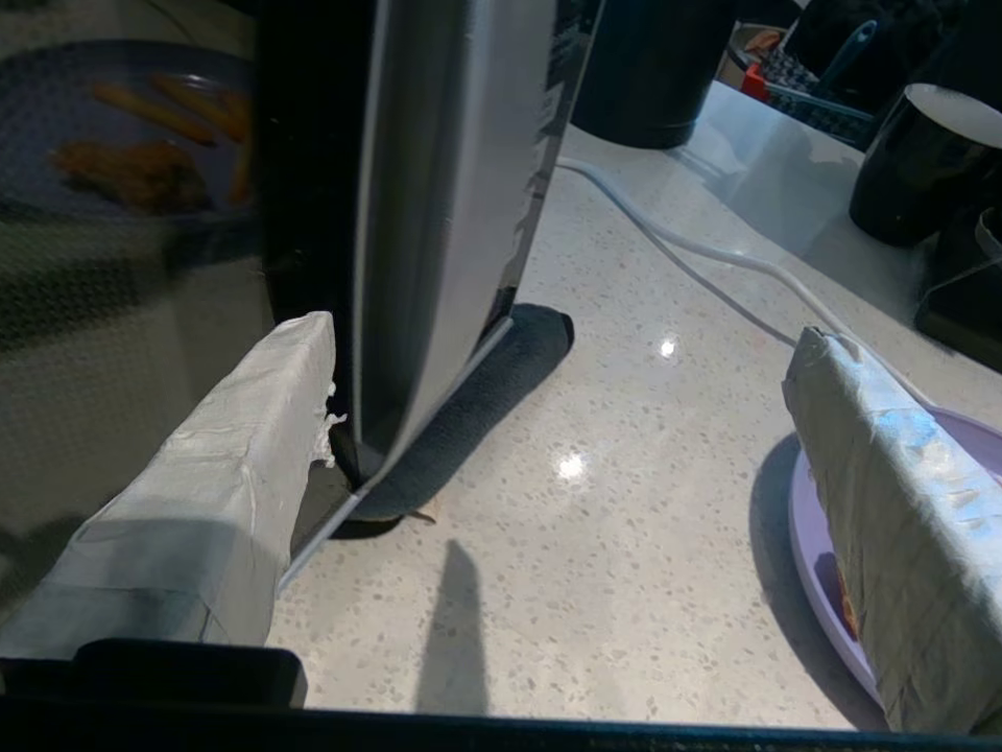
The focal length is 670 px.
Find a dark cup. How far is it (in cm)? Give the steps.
Position in the image: (943, 139)
Edges: (876, 137), (971, 196)
Size in the image = √((971 − 876)² + (196 − 137)²) = 112 px
Real size ≈ 8.1 cm
Depth = focal length × real size / size in the image = 670 × 8.1 / 112 = 48.5 cm
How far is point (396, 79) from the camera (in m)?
0.126
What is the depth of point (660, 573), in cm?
30.1
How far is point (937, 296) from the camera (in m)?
0.470
